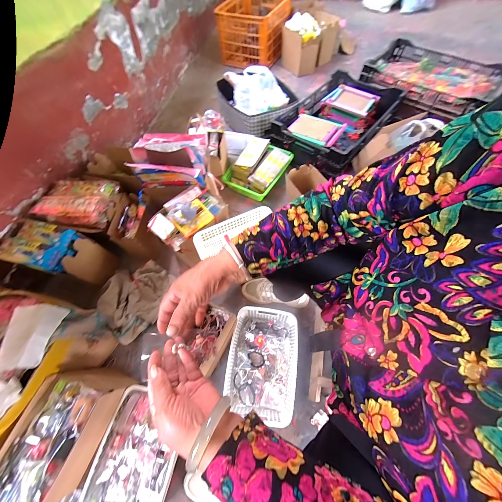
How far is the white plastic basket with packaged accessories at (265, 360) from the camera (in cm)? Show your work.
Edges: (279, 309), (267, 425)
Real size ~ 36.1 cm
Size in the image = sqrt((279 - 267)**2 + (425 - 309)**2) = 117 px
Focal length ~ 210 px
Distance from the camera = focal length * real size / size in the image = 210 * 36.1 / 117 = 64.8 cm
